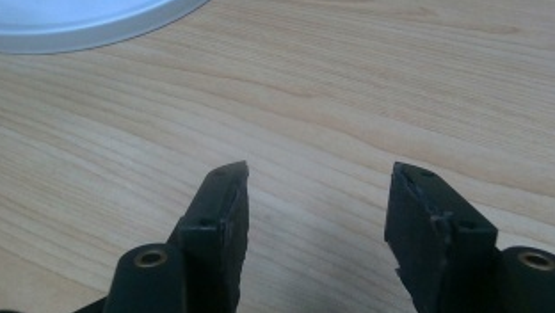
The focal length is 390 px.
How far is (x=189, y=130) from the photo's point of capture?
0.176m

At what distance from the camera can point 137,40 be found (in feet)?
0.719

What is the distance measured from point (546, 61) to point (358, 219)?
5.56 inches

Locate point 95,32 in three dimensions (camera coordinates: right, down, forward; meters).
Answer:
(-0.098, -0.066, 0.211)

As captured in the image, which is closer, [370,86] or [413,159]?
[413,159]

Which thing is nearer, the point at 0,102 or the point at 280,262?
the point at 280,262

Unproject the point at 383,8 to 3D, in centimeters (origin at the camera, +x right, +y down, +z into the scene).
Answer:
(6.3, -8.8, 23.3)

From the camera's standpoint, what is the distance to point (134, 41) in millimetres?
218

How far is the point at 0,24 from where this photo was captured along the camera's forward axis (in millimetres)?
214

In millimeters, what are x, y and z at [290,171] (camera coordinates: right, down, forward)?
(6, 6, 160)

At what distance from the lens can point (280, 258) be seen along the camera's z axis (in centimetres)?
13.6

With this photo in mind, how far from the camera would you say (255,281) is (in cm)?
13.1

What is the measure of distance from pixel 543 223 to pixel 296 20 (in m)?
0.161

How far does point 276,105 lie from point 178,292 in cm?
13.2

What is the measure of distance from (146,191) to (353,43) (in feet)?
0.436

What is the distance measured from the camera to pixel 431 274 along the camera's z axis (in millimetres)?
76

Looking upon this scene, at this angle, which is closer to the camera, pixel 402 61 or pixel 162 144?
pixel 162 144

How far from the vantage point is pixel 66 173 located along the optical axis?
162 mm

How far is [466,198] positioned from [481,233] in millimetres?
89

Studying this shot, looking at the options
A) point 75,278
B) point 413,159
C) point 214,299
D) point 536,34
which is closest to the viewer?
point 214,299

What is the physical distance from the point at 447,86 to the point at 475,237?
0.138 meters

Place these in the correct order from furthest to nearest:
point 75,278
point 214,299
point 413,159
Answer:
1. point 413,159
2. point 75,278
3. point 214,299

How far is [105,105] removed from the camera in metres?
0.187
